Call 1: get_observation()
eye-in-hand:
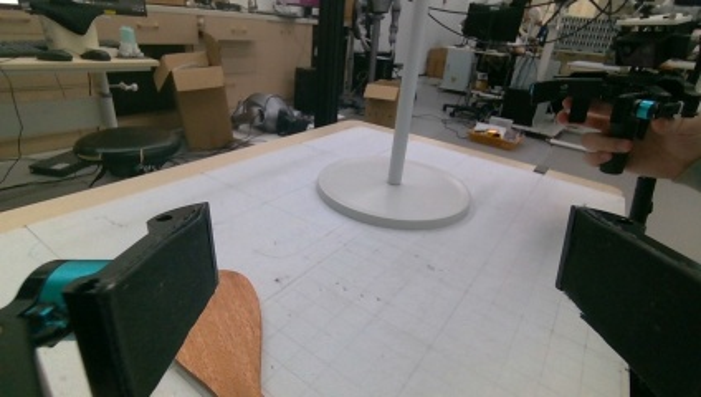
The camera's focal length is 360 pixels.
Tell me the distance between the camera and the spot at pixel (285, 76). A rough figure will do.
11 feet
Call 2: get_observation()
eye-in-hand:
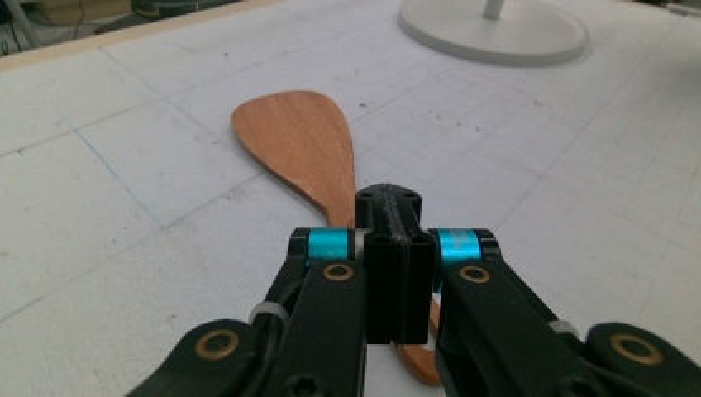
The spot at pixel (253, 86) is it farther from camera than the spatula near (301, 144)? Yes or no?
yes
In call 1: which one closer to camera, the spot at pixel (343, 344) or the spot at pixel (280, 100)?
the spot at pixel (343, 344)
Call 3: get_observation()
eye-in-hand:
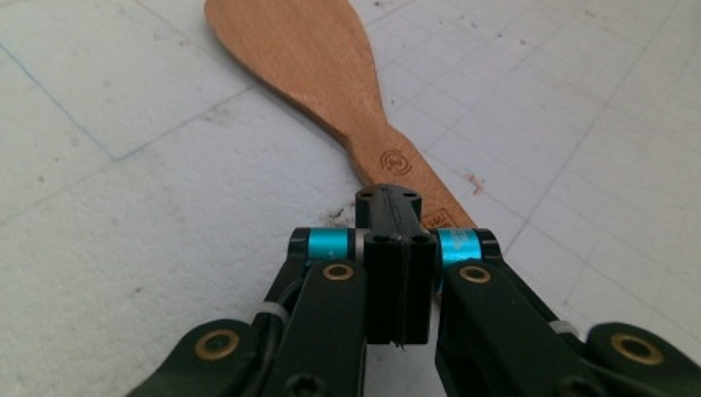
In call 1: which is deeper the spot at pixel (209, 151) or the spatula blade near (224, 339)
the spot at pixel (209, 151)
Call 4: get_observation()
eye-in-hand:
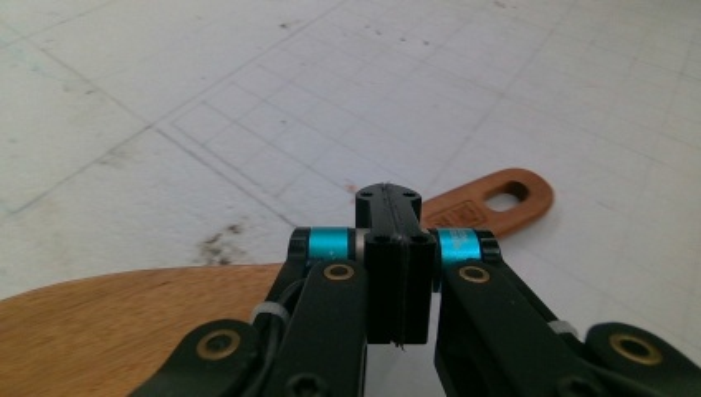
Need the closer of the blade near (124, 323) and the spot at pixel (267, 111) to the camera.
the blade near (124, 323)
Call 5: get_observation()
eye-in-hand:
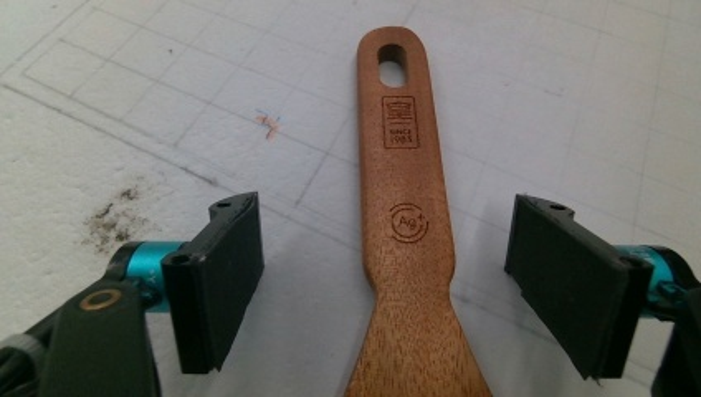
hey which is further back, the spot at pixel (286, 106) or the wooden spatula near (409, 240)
the spot at pixel (286, 106)
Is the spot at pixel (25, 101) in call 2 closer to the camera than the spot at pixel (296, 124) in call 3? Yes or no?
no
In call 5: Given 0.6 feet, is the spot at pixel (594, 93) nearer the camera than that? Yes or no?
yes
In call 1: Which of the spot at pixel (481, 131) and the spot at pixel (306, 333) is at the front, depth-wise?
the spot at pixel (306, 333)
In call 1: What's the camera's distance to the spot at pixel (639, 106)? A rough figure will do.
1 foot
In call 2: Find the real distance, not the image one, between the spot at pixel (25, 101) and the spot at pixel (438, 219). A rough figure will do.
1 foot
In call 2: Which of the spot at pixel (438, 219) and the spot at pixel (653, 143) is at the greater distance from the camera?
the spot at pixel (653, 143)
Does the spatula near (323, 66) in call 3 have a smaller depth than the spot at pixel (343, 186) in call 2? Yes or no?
yes
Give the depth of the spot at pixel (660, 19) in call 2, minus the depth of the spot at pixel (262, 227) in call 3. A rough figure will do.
1 foot
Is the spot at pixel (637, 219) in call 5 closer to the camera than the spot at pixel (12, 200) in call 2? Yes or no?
yes
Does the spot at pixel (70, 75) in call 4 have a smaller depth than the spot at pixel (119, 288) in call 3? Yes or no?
no
